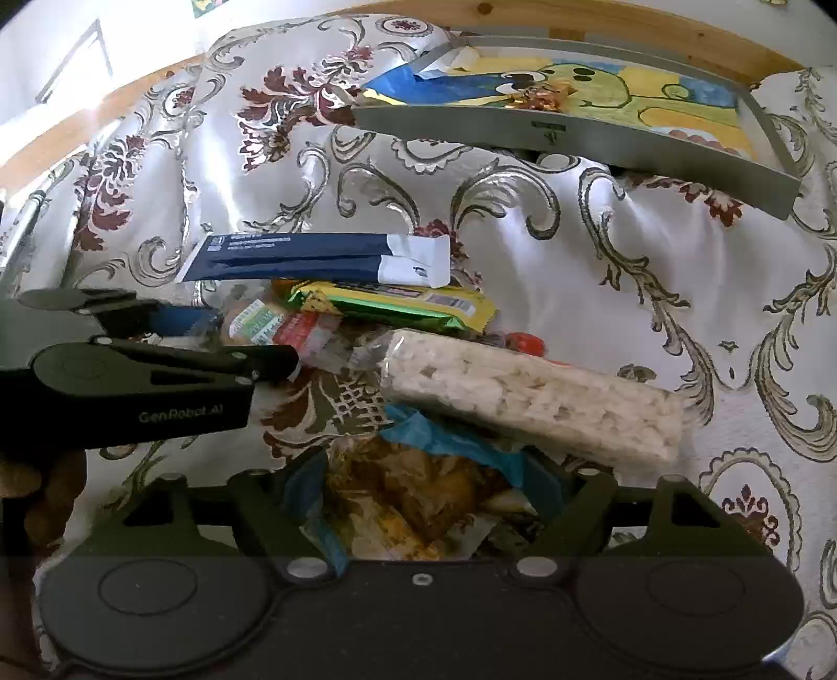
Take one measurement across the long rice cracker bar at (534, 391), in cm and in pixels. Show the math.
Real size ≈ 3.3 cm
Edge pixels: (521, 441), (543, 358)
Apparent size = √((543 - 521)² + (441 - 358)²) = 86 px
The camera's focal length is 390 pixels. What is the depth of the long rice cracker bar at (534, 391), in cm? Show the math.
Depth = focal length · real size / apparent size = 390 · 3.3 / 86 = 15.0 cm
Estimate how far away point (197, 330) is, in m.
0.202
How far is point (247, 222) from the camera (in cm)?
28.6
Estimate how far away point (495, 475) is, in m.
0.131
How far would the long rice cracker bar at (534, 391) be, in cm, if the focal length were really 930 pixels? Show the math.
Depth = focal length · real size / apparent size = 930 · 3.3 / 86 = 35.7 cm
